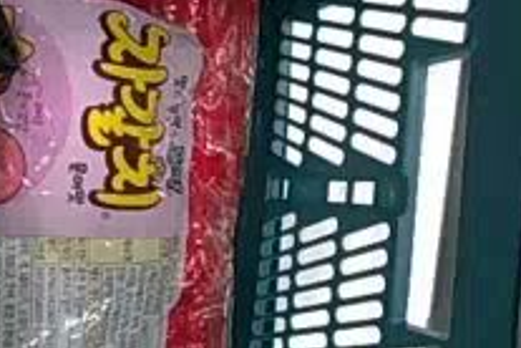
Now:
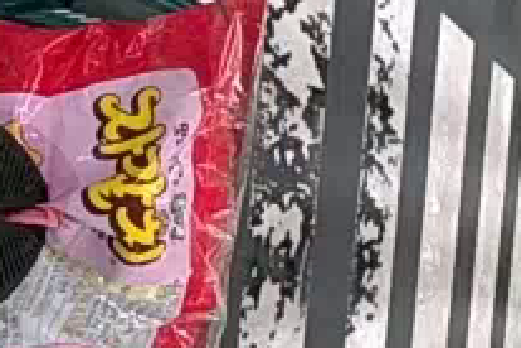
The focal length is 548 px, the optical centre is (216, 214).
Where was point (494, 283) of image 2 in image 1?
out of view
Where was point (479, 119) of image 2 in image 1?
out of view
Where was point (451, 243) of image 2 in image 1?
out of view
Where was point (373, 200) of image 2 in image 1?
out of view
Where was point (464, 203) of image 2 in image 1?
out of view
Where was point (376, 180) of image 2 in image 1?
out of view
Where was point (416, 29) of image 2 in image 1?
out of view
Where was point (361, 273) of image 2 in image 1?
out of view
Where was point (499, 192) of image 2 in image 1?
out of view
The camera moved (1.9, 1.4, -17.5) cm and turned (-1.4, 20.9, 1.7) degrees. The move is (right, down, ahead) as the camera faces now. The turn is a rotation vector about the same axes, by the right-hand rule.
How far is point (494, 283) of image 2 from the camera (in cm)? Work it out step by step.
In image 1: out of view, so can't triangulate
Depth ≈ 393.7 cm
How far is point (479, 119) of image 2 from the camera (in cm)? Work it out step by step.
In image 1: out of view, so can't triangulate
Depth ≈ 342.7 cm
